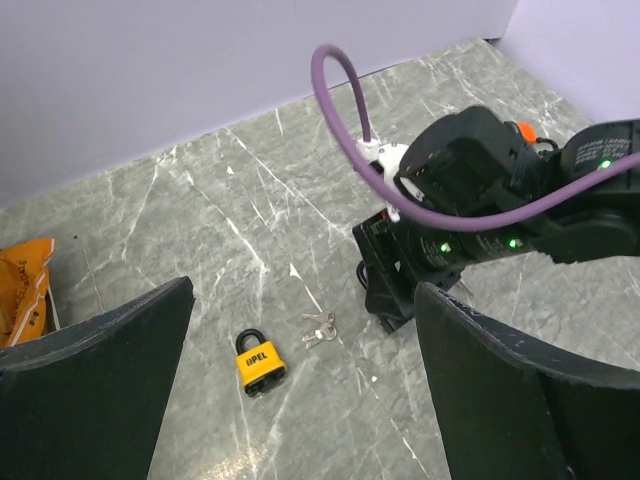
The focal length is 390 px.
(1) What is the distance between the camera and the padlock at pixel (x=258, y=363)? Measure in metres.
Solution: 0.413 m
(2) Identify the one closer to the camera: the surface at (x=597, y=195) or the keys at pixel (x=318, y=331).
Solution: the surface at (x=597, y=195)
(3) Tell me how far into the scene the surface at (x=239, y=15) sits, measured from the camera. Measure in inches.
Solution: 20.3 in
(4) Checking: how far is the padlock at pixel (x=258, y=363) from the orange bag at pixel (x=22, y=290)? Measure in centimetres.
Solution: 26.1 cm
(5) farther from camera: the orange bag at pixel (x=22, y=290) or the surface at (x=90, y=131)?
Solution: the surface at (x=90, y=131)
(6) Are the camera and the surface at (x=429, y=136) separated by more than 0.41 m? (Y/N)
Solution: N
